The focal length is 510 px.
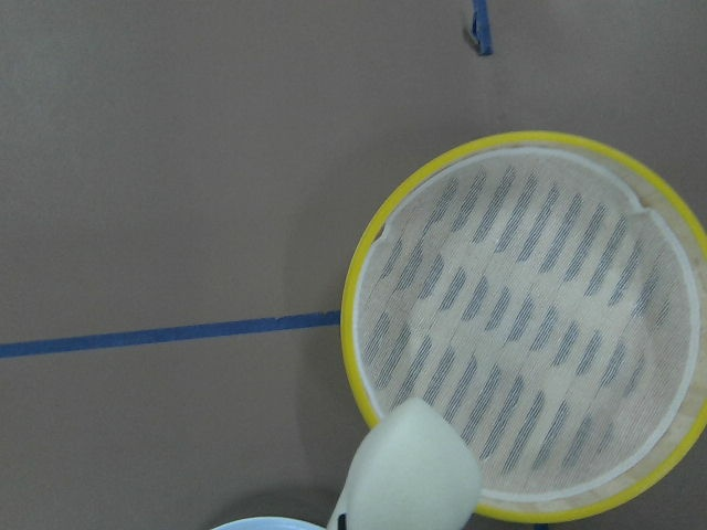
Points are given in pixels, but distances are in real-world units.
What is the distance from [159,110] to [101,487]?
0.271m

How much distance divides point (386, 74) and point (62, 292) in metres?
0.280

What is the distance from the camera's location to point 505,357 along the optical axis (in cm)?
33.0

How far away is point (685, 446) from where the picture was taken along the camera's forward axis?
0.293m

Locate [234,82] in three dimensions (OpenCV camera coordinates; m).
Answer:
(-0.087, -0.135, 0.373)

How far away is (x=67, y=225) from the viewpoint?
0.374 meters

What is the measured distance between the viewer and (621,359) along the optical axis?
12.81 inches

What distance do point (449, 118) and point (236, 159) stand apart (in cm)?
15.4

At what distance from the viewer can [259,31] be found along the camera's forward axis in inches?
14.71

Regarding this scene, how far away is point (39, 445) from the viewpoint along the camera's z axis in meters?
0.362

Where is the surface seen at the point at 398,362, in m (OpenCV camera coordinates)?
(0.028, 0.061, 0.331)

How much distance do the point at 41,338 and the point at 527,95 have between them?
0.386 meters

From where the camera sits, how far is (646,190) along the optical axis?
0.999 ft

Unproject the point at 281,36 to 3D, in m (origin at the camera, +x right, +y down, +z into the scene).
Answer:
(-0.053, -0.168, 0.373)

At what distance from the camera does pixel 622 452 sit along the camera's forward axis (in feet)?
1.026

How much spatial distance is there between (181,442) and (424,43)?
330 mm

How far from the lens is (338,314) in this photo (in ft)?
1.177

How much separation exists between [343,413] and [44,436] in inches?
8.35
